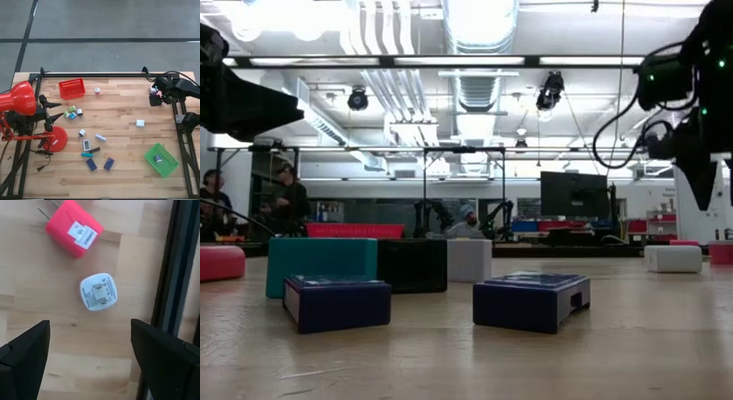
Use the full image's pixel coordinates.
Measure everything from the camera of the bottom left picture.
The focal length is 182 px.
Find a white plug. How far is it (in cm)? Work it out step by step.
Position in the image: (99, 292)
Opposite edges: (81, 297), (115, 286)
Apparent size = sqrt((115 - 81)^2 + (297 - 286)^2) = 36 px
Real size ≈ 3.1 cm
Depth = focal length * real size / apparent size = 182 * 3.1 / 36 = 15.7 cm
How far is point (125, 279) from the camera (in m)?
0.189
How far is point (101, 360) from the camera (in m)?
0.200
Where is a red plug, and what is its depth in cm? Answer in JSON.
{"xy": [74, 228], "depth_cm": 14.5}
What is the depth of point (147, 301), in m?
0.195
